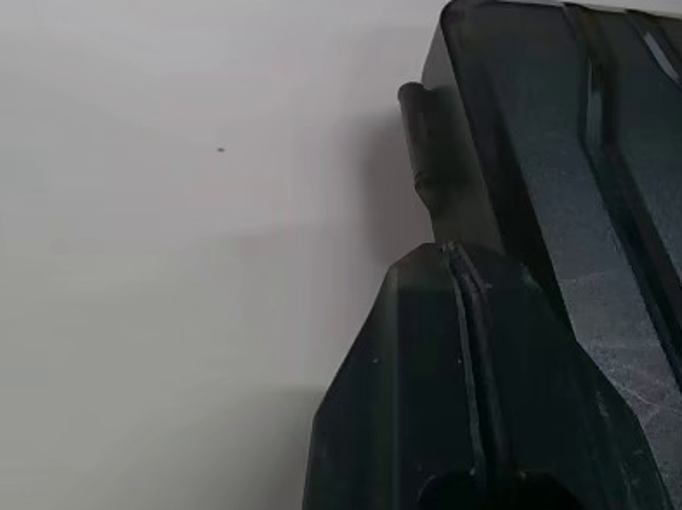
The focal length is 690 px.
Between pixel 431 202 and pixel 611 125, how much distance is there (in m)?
0.034

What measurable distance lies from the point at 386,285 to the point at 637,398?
3.4 cm

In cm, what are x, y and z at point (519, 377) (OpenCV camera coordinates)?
(1.7, 1.2, 6.6)

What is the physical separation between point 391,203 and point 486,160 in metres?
0.033

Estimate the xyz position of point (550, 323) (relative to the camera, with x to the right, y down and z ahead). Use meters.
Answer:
(0.023, 0.008, 0.075)

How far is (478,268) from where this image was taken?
8.6cm

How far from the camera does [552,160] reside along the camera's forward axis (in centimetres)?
10.6

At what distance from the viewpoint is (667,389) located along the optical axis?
0.084 metres

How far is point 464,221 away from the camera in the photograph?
11.3 cm

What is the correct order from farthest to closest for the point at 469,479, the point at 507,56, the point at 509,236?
the point at 507,56, the point at 509,236, the point at 469,479

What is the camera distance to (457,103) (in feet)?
0.387

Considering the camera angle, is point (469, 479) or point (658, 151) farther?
point (658, 151)

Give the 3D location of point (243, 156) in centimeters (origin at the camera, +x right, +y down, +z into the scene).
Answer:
(-1.9, -2.0, 13.7)

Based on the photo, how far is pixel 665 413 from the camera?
8.2 centimetres

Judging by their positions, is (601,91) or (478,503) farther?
(601,91)

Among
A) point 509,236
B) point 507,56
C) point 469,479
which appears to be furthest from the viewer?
point 507,56

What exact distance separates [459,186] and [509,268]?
32mm

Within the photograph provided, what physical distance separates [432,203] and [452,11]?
0.122 ft

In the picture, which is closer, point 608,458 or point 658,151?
point 608,458

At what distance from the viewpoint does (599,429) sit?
0.062m

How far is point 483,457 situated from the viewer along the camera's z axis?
5.9cm

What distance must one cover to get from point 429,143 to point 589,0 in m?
0.114

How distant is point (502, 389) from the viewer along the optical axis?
0.210ft
